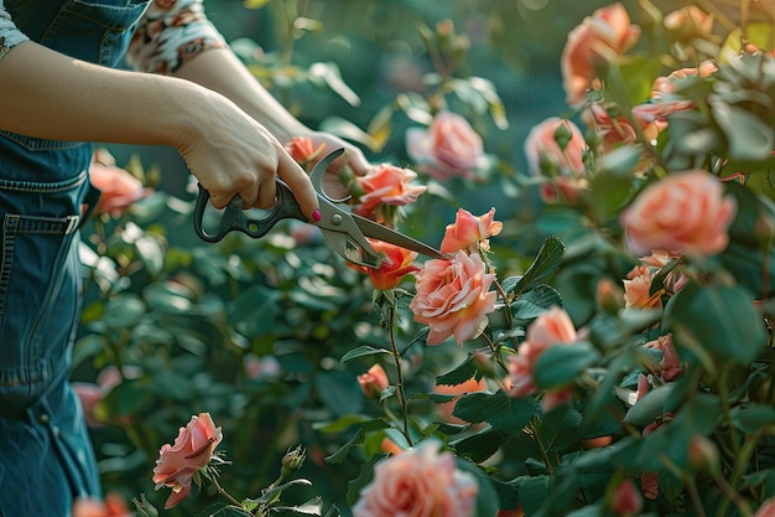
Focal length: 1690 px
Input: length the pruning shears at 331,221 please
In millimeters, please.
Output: 229 millimeters
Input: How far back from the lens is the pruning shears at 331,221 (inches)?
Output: 60.3 inches
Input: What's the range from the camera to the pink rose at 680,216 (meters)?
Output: 1.112 meters
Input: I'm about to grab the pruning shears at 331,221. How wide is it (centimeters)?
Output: 7.9 centimeters
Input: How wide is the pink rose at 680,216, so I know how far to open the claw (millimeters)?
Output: 76 millimeters
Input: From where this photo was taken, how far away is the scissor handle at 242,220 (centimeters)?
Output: 153.1 centimeters
